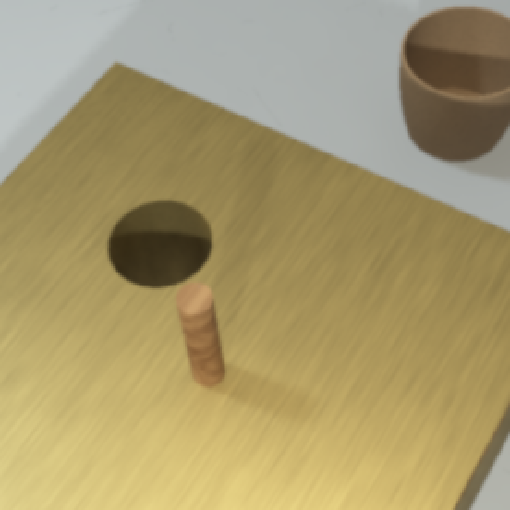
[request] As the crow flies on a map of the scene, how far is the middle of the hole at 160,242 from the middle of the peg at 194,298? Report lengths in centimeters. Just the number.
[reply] 5
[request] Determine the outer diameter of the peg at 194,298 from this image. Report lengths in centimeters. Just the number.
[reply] 1
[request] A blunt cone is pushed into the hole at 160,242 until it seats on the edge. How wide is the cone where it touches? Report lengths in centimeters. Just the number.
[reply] 3
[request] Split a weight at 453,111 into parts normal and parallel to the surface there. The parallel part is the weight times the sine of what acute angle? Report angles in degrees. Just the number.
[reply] 88
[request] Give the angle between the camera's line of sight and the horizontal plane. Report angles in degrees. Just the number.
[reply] 56
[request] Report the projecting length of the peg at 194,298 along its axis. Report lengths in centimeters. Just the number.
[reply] 4
